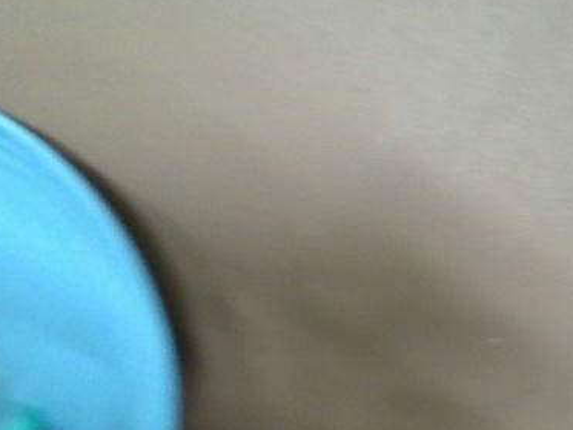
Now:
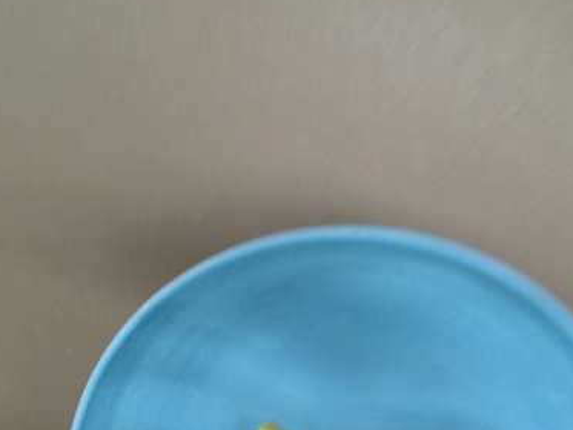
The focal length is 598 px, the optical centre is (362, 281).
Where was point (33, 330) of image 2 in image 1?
out of view
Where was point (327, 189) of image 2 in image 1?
out of view
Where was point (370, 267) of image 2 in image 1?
out of view
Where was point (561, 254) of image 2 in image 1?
[158, 161]
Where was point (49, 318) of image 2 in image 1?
out of view
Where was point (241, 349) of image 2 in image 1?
out of view
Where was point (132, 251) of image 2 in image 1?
out of view
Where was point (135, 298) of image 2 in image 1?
out of view
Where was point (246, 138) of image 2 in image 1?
out of view
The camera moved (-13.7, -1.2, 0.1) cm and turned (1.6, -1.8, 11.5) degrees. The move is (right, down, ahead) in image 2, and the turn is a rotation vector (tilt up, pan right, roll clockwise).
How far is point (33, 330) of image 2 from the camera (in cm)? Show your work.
Match in image 1: out of view, so can't triangulate
Depth ≈ 22.0 cm
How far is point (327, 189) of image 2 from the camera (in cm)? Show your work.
Match in image 1: out of view, so can't triangulate
Depth ≈ 20.4 cm
